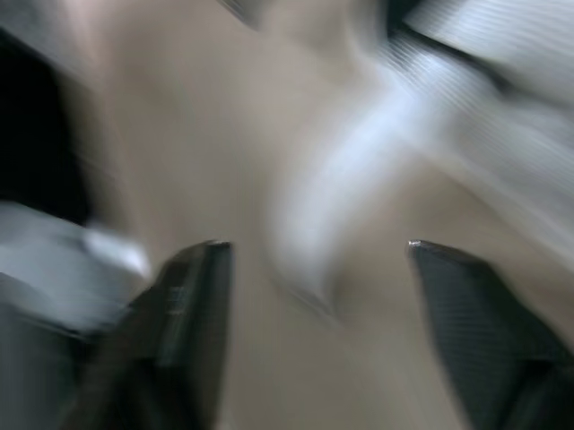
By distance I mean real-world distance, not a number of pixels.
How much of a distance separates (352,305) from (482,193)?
0.190ft

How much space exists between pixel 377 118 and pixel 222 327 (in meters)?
0.101

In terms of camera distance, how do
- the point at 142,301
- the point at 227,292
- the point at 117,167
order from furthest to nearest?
the point at 117,167
the point at 227,292
the point at 142,301

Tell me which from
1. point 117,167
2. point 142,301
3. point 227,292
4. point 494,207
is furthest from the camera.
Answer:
point 117,167

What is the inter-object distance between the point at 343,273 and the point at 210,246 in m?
0.062

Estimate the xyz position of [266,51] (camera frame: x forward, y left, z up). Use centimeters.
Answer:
(17.3, 1.1, 8.3)

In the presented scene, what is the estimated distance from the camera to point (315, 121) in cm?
15.4

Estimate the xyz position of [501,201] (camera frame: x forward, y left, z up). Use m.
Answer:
(0.112, -0.068, 0.006)

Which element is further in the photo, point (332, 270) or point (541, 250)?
point (332, 270)

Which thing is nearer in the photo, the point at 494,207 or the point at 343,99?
the point at 494,207

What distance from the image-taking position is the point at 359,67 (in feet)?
0.494

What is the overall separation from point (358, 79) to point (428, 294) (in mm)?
98

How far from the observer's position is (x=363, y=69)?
0.149 meters

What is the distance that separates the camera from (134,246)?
0.177 m

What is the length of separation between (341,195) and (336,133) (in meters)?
0.028

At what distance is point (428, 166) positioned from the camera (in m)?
0.128

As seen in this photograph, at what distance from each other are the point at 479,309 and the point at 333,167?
88 mm

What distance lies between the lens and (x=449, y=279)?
3.18 inches

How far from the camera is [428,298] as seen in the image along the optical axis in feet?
0.304

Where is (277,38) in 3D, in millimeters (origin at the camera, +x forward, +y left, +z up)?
(172, 6, 89)

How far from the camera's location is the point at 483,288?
71 millimetres

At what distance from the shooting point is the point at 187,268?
0.245ft

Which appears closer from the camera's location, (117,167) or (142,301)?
(142,301)
